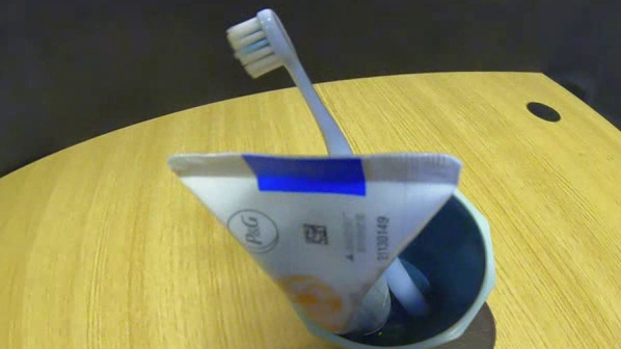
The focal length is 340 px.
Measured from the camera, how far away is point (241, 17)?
378 millimetres

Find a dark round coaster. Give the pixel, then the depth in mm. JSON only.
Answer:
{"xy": [471, 347], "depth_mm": 166}

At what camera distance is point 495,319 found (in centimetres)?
17.9

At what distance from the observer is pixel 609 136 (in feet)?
1.150

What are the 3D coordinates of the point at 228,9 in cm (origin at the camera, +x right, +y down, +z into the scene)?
(-11.2, -23.8, 36.7)

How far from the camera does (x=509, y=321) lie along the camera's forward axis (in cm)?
17.6

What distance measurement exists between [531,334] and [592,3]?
1.898ft

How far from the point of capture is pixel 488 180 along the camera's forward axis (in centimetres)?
29.1

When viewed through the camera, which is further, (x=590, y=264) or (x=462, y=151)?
(x=462, y=151)

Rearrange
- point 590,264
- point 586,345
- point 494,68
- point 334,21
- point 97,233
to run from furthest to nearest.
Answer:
point 494,68
point 334,21
point 97,233
point 590,264
point 586,345

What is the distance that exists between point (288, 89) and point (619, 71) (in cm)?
55.7

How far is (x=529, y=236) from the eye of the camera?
234 mm

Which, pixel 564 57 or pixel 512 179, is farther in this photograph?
pixel 564 57

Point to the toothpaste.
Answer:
[322,239]

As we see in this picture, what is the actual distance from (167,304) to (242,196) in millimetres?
208

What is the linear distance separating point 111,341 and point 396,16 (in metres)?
0.524

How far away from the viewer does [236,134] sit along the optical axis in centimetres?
39.3

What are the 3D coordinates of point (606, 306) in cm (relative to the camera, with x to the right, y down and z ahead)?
(23.2, 11.3, 16.4)

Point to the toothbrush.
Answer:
(292, 71)

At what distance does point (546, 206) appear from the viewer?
0.852 ft

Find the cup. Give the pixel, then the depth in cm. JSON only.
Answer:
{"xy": [471, 252], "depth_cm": 12.5}
